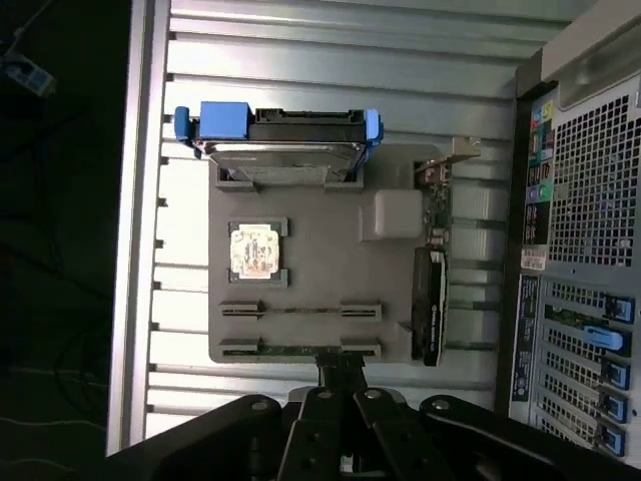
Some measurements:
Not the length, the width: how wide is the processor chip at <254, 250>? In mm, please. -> 43
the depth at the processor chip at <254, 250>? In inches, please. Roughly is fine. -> 14
